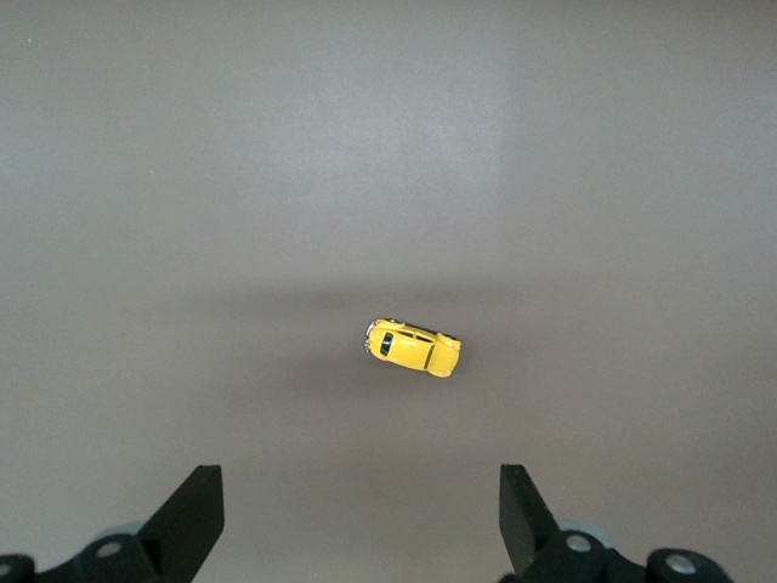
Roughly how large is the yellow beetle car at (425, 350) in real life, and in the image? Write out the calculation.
Real span: about 10.7 cm
Opposite edges: (367, 333), (458, 360)
Apparent span = sqrt((458 - 367)^2 + (360 - 333)^2) = 95 px
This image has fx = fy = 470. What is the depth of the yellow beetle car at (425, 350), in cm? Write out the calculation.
Distance = focal length * real span / apparent span = 470 * 10.7 / 95 = 52.9 cm
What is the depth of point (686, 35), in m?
0.500
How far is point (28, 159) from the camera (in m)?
0.501
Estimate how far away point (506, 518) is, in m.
0.139
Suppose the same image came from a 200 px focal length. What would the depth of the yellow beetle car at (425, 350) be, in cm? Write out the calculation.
Distance = focal length * real span / apparent span = 200 * 10.7 / 95 = 22.5 cm
